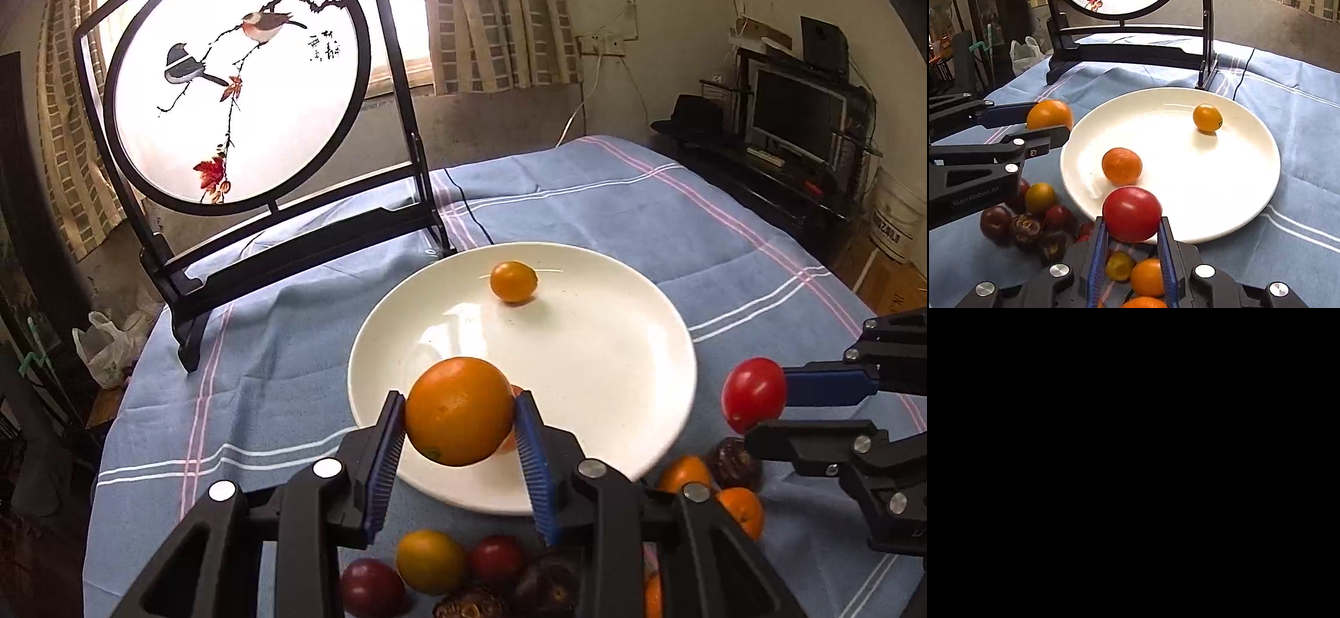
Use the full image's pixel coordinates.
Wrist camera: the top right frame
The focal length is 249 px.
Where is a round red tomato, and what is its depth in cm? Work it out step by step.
Position in the image: (1132, 213)
Opposite edges: (1102, 214), (1161, 214)
Apparent size = 1161 - 1102 = 59 px
Real size ≈ 2.9 cm
Depth = focal length × real size / apparent size = 249 × 2.9 / 59 = 12.2 cm
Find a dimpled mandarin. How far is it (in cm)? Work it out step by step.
Position in the image: (1122, 164)
Opposite edges: (1102, 168), (1142, 164)
Apparent size = √((1142 - 1102)² + (168 - 164)²) = 40 px
Real size ≈ 4.3 cm
Depth = focal length × real size / apparent size = 249 × 4.3 / 40 = 26.8 cm
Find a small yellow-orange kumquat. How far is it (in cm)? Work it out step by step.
Position in the image: (1207, 117)
Opposite edges: (1192, 114), (1221, 124)
Apparent size = √((1221 - 1192)² + (124 - 114)²) = 31 px
Real size ≈ 4.1 cm
Depth = focal length × real size / apparent size = 249 × 4.1 / 31 = 32.9 cm
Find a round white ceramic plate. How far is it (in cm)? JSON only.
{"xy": [1232, 209], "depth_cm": 23.4}
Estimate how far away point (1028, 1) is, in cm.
98.8
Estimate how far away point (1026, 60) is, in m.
1.178
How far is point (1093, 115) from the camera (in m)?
0.345
